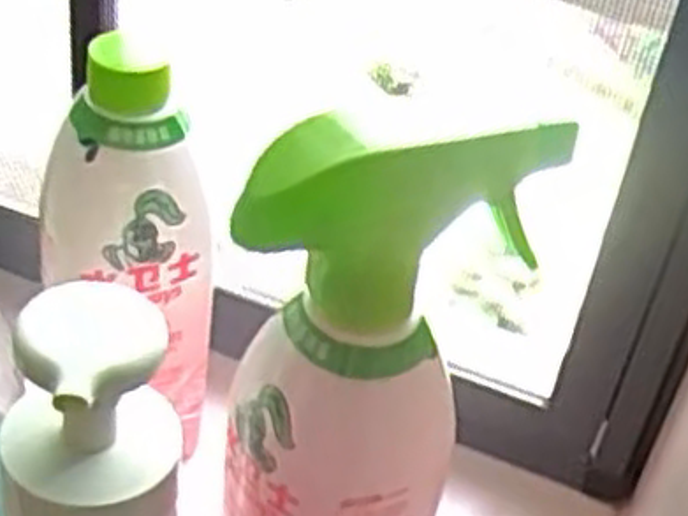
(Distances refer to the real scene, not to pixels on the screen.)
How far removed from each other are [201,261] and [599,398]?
18.3cm

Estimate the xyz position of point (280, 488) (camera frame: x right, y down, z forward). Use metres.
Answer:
(-0.020, 0.071, 0.366)

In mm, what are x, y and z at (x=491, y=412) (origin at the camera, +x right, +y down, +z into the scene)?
(66, 69, 534)

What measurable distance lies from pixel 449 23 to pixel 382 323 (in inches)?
30.63

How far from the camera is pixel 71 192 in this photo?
1.428 ft

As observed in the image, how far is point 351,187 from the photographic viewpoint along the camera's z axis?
12.32 inches

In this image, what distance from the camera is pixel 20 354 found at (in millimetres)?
336

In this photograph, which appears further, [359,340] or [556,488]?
[556,488]

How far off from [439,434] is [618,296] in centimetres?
14.7

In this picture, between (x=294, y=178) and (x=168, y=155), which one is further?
(x=168, y=155)

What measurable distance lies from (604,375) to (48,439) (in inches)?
9.58

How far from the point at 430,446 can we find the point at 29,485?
0.122 m

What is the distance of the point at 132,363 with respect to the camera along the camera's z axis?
33.6 centimetres

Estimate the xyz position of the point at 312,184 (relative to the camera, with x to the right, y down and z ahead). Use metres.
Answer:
(-0.008, -0.019, 0.309)

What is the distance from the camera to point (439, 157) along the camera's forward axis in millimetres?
318

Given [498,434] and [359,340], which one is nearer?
[359,340]

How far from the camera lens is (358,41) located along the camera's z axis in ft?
3.681

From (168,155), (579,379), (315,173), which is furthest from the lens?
(579,379)

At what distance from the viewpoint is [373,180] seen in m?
0.314

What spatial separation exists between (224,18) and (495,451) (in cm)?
69.5

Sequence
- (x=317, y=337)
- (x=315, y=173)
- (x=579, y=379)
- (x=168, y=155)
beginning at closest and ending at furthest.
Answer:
(x=315, y=173)
(x=317, y=337)
(x=168, y=155)
(x=579, y=379)

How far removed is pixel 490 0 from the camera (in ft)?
3.469

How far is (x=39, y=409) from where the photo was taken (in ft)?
1.245
